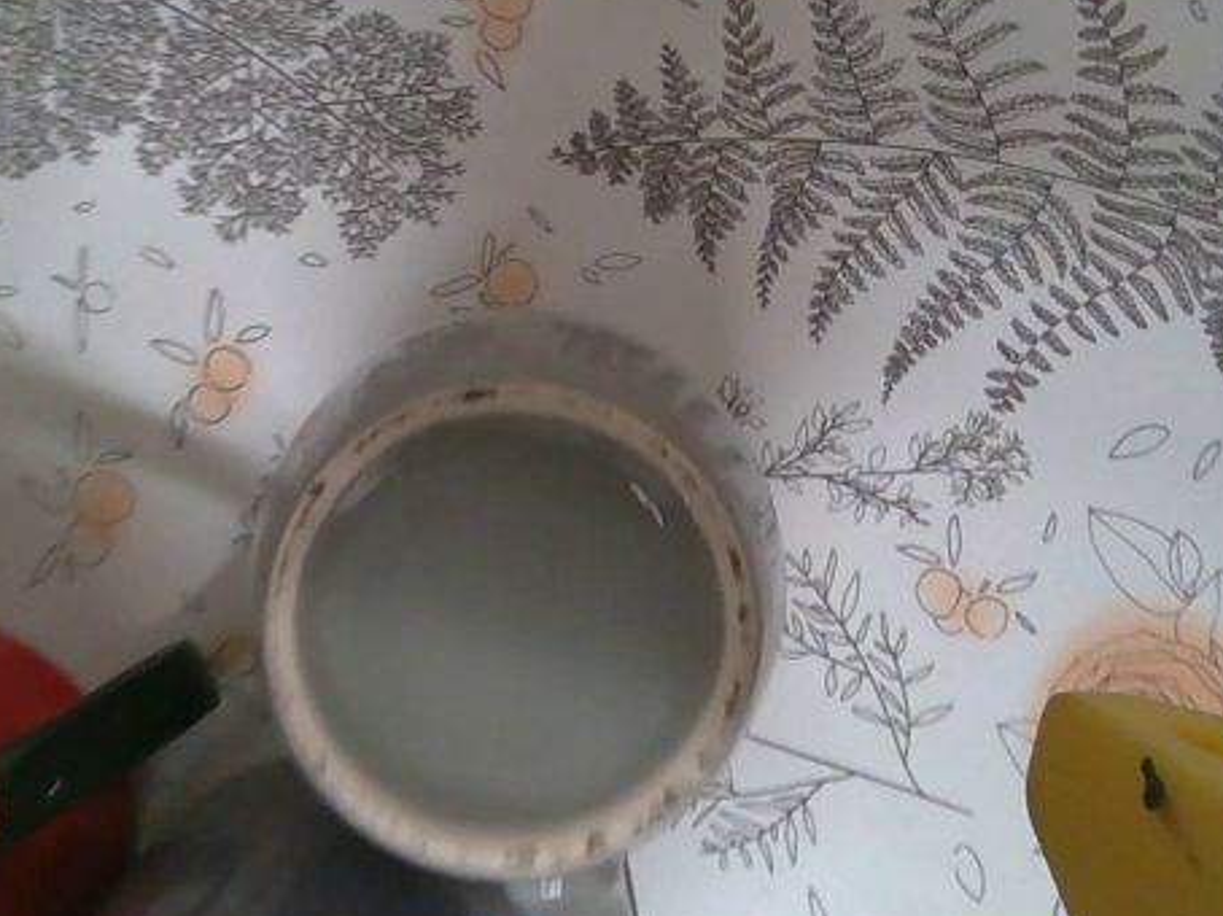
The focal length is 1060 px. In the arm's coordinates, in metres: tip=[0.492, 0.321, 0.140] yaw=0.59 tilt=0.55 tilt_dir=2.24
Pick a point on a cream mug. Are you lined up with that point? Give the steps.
Cream mug: at (521, 550)
Going straight down, the gripper lands at: (515, 704)
Offset right in the picture ≈ 0.001 m
Offset up in the picture ≈ 0.016 m
Picture right, in the arm's axes = (cos(yaw), sin(yaw)) = (cos(0.59), sin(0.59)) = (0.831, 0.556)
Picture up, in the arm's axes = (-sin(yaw), cos(yaw)) = (-0.556, 0.831)
Move = offset right × picture right + offset up × picture up = 0.001 × (0.831, 0.556) + 0.016 × (-0.556, 0.831) = (-0.008, 0.014) m
Goal = tip + move = (0.492, 0.321) + (-0.008, 0.014) = (0.484, 0.335) m
Length of the move = √((-0.008)² + 0.014²) = 0.016 m
Lined up (within 0.02 m)? 0.016 < 0.02, so yes
